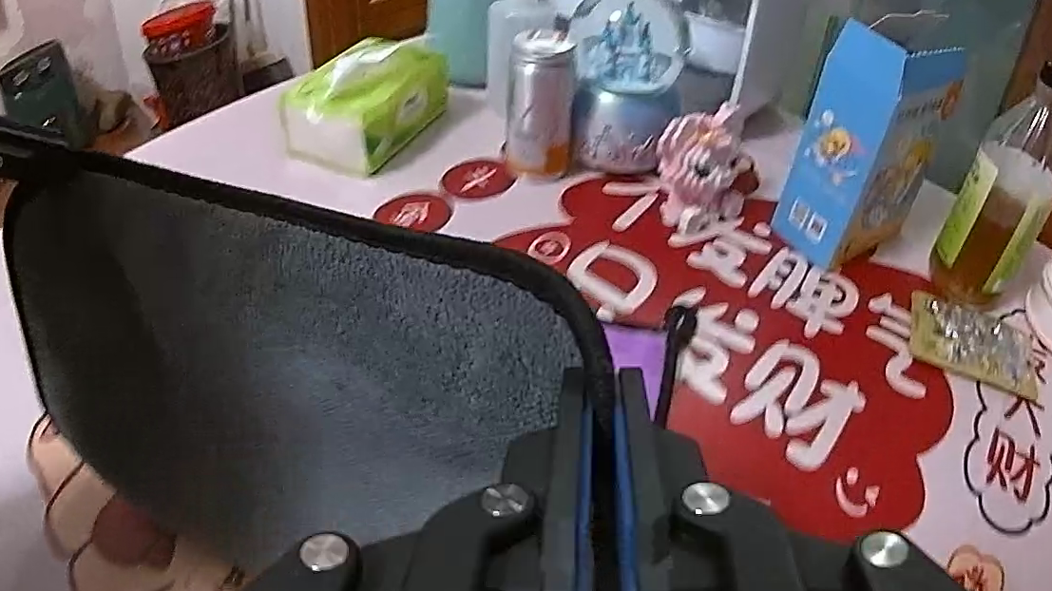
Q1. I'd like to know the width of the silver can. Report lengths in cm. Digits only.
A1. 5.0

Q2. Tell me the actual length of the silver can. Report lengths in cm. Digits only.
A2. 11.6

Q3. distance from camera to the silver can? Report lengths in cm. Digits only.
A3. 41.8

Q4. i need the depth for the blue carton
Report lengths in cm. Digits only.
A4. 32.7

